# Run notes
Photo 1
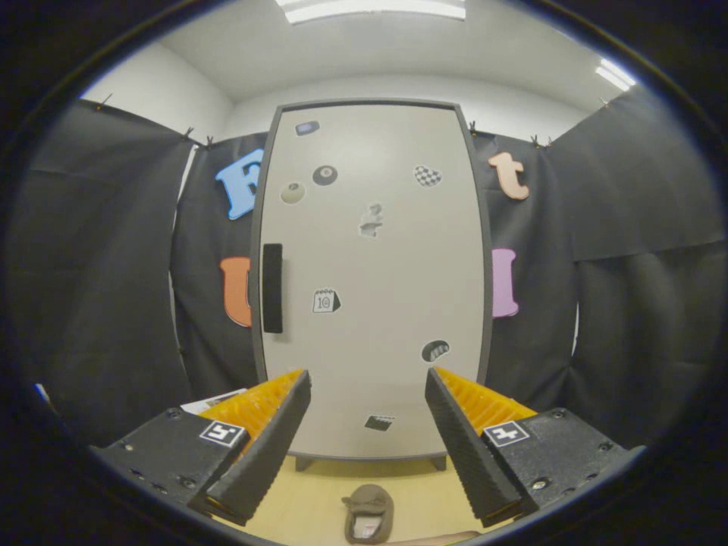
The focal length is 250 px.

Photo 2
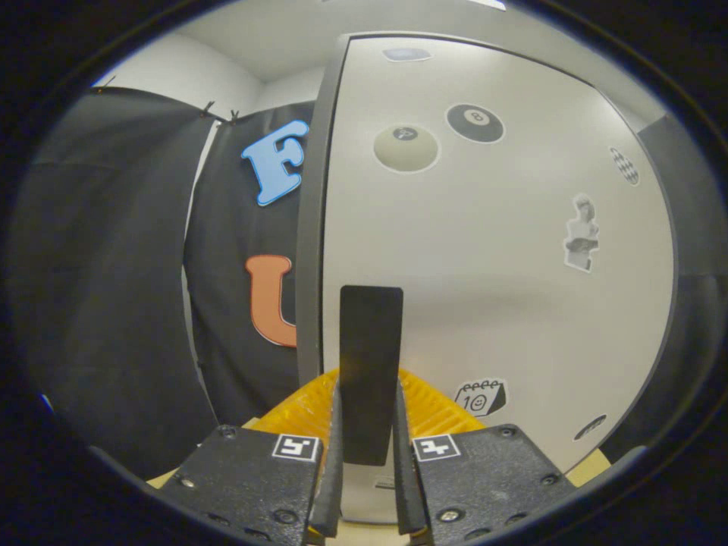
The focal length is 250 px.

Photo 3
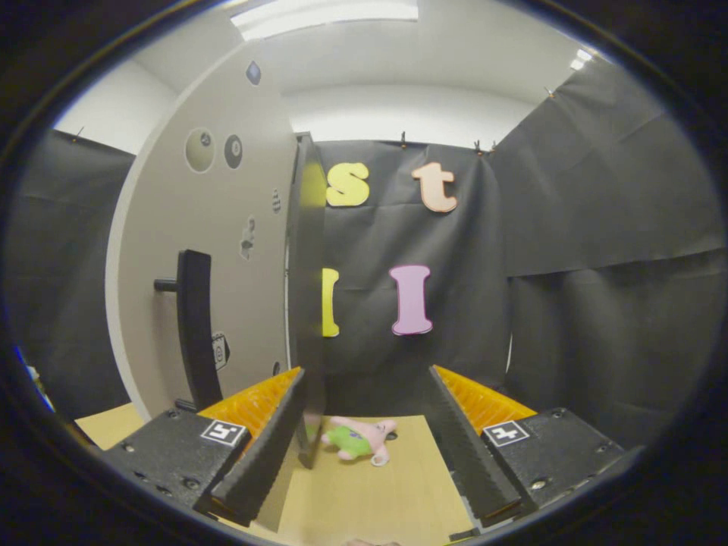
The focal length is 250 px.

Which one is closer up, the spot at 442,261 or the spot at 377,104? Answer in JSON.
{"result": "spot at 442,261"}
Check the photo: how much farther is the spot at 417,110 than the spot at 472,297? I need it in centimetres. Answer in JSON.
{"result_cm": 18.0}
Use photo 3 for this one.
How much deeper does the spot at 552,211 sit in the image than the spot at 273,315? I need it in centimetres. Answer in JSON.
{"result_cm": 21.5}
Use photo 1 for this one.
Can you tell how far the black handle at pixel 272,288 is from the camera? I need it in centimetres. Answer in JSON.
{"result_cm": 34.8}
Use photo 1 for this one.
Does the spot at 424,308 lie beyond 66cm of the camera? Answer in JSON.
{"result": false}
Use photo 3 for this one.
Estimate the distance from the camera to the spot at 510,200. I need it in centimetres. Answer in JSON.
{"result_cm": 84.4}
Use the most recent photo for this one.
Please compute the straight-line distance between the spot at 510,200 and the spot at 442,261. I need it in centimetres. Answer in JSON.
{"result_cm": 41.9}
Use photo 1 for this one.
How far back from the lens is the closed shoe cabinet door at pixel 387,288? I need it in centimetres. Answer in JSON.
{"result_cm": 37.1}
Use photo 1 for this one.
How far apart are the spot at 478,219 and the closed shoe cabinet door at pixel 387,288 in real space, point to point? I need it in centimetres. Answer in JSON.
{"result_cm": 20.4}
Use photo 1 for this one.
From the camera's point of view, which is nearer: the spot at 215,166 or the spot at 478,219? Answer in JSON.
{"result": "spot at 478,219"}
